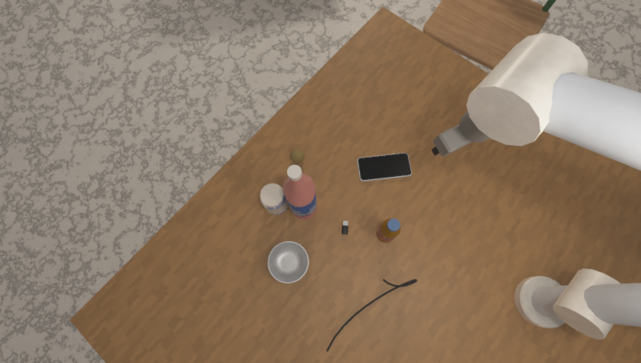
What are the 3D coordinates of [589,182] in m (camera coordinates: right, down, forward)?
(0.782, 0.003, 1.008)

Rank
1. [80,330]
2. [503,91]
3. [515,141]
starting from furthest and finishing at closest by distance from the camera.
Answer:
[80,330] → [515,141] → [503,91]

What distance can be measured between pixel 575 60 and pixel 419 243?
2.105 ft

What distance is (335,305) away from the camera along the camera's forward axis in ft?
3.017

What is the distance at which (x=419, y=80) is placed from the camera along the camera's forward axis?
1.127m

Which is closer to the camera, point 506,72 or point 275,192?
point 506,72

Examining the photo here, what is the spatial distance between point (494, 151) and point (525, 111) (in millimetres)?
708

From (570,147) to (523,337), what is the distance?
573 mm

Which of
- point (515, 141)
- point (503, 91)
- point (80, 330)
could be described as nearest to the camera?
point (503, 91)

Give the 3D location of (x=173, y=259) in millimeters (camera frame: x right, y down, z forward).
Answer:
(-409, 218, 967)

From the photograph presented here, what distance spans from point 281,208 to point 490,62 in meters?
1.145

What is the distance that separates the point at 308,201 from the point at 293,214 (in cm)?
17.5

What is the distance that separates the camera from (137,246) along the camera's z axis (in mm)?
1733

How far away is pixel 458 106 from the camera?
43.12 inches

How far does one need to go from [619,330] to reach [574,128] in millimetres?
816

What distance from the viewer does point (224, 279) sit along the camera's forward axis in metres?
0.947

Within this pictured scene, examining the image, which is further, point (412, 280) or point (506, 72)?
point (412, 280)

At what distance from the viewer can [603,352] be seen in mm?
871

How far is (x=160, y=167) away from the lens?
186.1 centimetres

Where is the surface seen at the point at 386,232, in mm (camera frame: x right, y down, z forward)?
(166, 128, 869)

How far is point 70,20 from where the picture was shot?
2.184m

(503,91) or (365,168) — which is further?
(365,168)

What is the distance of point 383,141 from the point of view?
1064mm
